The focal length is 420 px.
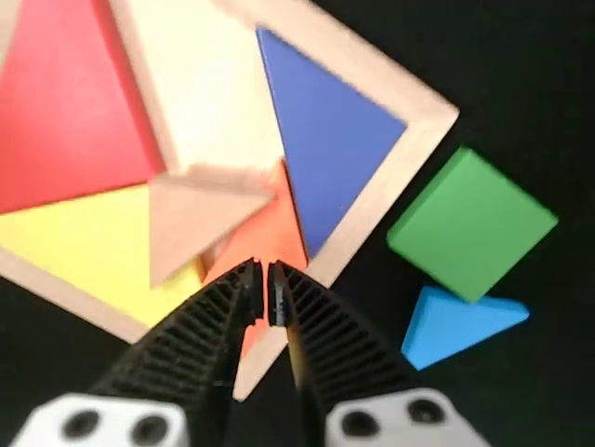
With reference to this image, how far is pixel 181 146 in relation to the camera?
0.417 feet

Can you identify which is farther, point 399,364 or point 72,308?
point 72,308

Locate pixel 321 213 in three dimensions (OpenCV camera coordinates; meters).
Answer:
(0.009, -0.001, 0.129)

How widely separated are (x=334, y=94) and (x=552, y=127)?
0.064 meters

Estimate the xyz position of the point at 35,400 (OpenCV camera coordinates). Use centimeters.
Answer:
(-10.1, 7.3, 16.7)

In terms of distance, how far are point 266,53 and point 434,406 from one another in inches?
3.60

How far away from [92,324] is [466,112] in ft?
0.467

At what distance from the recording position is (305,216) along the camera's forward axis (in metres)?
0.129

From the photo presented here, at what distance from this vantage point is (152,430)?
0.074 meters

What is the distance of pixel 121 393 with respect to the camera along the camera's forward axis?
0.081m

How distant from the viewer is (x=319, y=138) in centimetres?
12.0

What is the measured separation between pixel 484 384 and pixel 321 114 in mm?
118

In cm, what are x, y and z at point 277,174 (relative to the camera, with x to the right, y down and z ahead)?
(-0.4, -1.3, 12.6)

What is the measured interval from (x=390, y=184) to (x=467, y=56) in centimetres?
4.0

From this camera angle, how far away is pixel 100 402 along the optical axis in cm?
7.5

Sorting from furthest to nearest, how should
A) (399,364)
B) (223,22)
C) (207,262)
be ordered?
1. (207,262)
2. (223,22)
3. (399,364)

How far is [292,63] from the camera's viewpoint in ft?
0.369

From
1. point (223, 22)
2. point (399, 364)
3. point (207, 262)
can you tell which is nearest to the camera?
point (399, 364)

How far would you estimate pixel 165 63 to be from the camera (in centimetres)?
11.8

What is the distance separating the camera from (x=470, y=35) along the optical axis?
113 mm

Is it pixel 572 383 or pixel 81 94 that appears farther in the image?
pixel 572 383

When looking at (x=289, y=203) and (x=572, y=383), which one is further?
(x=572, y=383)

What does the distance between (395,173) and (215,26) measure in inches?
2.54
